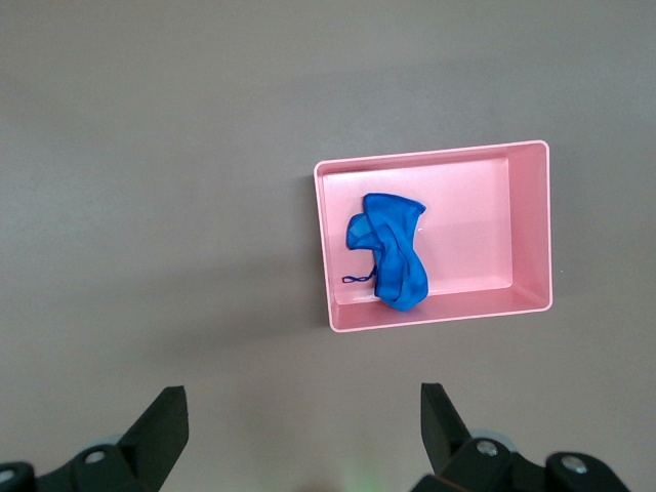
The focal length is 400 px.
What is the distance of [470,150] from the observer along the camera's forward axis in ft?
1.745

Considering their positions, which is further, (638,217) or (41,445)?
(41,445)

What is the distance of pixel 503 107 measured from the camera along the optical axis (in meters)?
0.612

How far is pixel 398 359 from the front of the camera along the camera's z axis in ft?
2.211

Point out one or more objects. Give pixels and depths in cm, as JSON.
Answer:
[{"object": "rag", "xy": [388, 249], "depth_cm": 61.3}, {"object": "pink bin", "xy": [527, 227], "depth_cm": 59.3}]

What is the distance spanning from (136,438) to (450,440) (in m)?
0.091

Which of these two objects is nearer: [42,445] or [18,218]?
[18,218]

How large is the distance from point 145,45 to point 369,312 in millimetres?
529

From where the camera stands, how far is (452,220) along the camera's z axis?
2.098 feet

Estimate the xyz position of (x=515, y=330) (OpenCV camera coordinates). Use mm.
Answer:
(312, 141, 668)

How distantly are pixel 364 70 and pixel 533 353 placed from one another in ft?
1.786

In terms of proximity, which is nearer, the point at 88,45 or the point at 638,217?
the point at 88,45

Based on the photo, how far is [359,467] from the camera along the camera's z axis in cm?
70.5

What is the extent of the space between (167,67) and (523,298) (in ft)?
2.123

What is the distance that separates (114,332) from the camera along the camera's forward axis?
661mm

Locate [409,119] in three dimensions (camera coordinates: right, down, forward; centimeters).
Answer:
(12.2, -19.9, 61.4)

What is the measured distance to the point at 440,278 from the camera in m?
0.654

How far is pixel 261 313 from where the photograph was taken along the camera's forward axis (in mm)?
659
